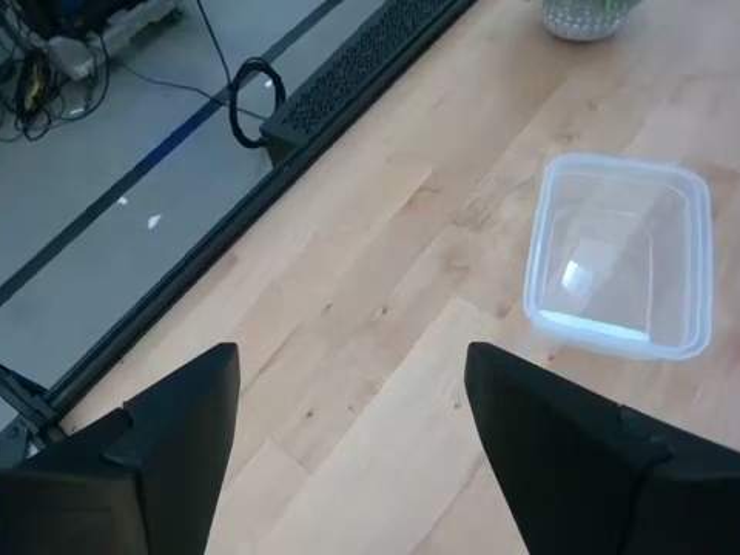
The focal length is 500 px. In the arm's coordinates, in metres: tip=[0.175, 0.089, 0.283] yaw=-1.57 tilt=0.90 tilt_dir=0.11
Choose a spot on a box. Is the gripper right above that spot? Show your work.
Box: pixel (617, 255)
Where the gripper would land: (386, 516)
Offset right in the image ≈ 0.214 m
Offset up in the image ≈ 0.201 m
Image right, in the arm's axes = (cos(yaw), sin(yaw)) = (cos(-1.57), sin(-1.57)) = (0.001, -1.000)
Image up, in the arm's axes = (-sin(yaw), cos(yaw)) = (1.000, 0.001)
Move = offset right × image right + offset up × image up = 0.214 × (0.001, -1.000) + 0.201 × (1.000, 0.001) = (0.201, -0.214) m
New position = tip + move = (0.175, 0.089) + (0.201, -0.214) = (0.376, -0.125) m
Distance to move = √(0.201² + (-0.214)²) = 0.294 m
Lined up (within 0.02 m)? 0.294 ≥ 0.02, so no
